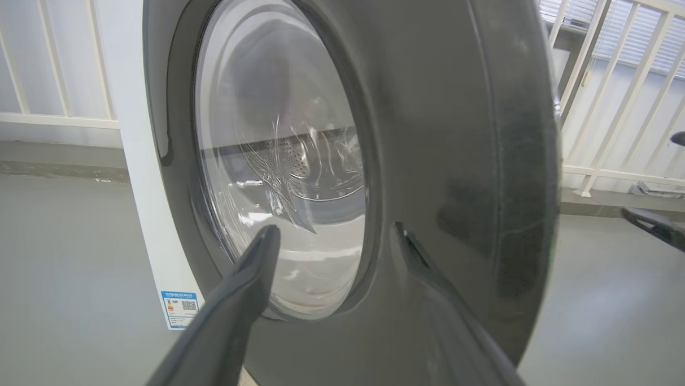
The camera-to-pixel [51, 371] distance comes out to 48.1cm.
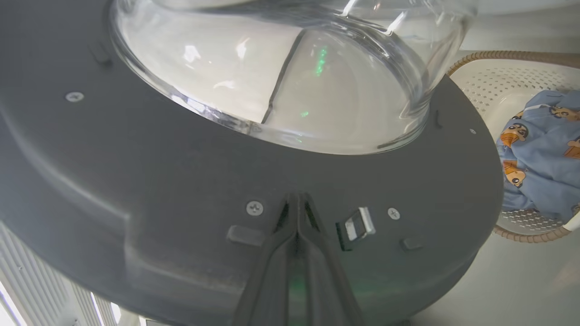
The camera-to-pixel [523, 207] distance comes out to 31.4cm.
